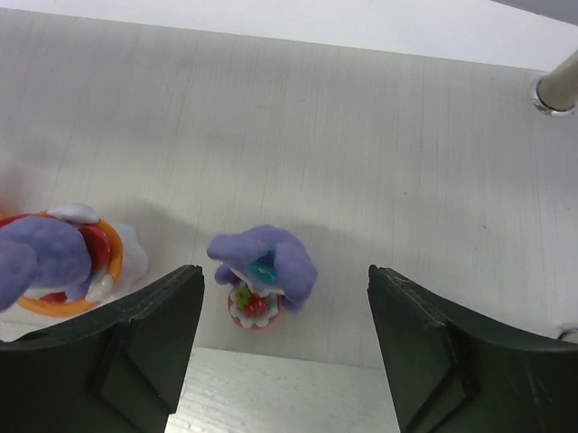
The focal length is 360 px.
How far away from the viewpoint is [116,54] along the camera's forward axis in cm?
23.3

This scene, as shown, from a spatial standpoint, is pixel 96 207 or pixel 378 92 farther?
pixel 378 92

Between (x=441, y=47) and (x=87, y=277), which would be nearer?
(x=87, y=277)

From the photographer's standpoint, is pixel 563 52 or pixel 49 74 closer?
pixel 49 74

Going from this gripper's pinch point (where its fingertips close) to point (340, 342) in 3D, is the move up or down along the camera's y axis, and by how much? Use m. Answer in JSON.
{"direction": "down", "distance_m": 0.048}

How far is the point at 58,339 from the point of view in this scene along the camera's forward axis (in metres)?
0.070

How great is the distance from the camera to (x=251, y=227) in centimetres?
20.3

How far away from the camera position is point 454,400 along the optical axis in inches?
2.93

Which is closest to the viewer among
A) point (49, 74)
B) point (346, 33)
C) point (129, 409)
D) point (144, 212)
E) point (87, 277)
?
point (129, 409)

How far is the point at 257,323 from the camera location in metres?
0.169

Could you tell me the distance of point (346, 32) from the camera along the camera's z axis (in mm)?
321

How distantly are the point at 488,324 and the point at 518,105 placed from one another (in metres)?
0.204

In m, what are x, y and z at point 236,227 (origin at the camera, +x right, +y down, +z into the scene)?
(-0.029, 0.007, 0.203)

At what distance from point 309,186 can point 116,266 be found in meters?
0.112

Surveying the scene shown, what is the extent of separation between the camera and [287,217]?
0.671 feet

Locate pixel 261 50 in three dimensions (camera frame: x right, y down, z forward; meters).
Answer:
(-0.017, -0.110, 0.236)

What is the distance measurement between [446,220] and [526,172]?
62mm

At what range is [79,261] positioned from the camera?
0.136 metres

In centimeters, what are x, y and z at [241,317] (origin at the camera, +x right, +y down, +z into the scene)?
(-2.1, 4.8, 16.7)

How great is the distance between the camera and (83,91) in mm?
225

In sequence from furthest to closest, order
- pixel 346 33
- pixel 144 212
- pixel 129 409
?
1. pixel 346 33
2. pixel 144 212
3. pixel 129 409

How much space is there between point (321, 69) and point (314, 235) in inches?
4.43

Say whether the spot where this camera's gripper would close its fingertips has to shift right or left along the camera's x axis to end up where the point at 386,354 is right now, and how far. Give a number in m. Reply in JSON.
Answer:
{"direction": "right", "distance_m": 0.038}

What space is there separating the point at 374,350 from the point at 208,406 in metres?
0.124

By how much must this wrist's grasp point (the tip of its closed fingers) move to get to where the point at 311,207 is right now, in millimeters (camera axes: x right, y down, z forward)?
(17, -23, 57)

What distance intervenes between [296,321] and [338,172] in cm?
8.9

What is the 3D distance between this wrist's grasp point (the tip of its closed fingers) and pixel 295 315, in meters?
0.054
